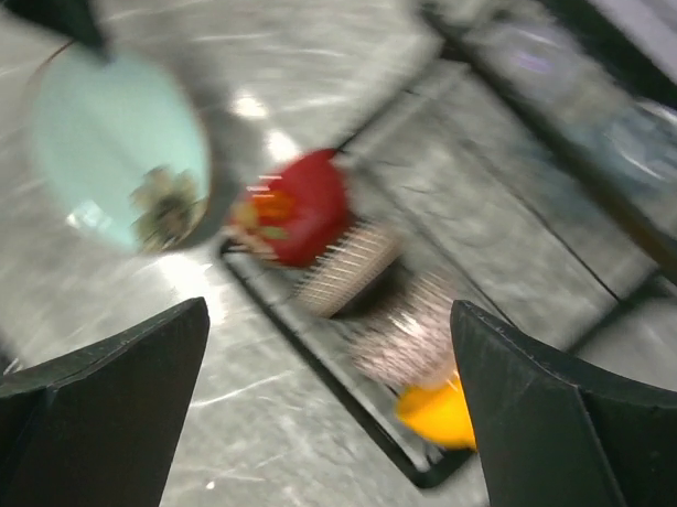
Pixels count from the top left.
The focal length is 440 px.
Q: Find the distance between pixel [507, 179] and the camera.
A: I'd say 44.2 centimetres.
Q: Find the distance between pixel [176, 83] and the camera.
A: I'd say 46.7 centimetres.
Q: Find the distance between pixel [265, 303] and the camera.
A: I'd say 42.4 centimetres.
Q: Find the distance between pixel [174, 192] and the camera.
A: I'd say 42.5 centimetres.
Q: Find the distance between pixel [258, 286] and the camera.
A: I'd say 44.8 centimetres.
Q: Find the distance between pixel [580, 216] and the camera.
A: I'd say 42.9 centimetres.
